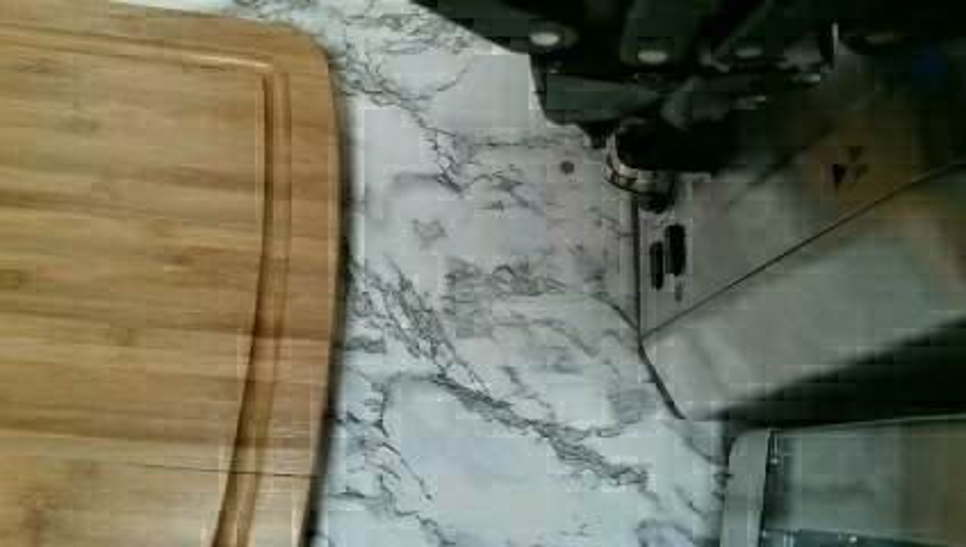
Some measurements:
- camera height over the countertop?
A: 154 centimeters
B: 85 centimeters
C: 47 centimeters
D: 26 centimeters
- D: 26 centimeters
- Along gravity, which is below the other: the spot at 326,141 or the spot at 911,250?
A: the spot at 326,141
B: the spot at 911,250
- A: the spot at 326,141
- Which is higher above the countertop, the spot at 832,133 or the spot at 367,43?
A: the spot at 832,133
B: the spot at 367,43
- A: the spot at 832,133
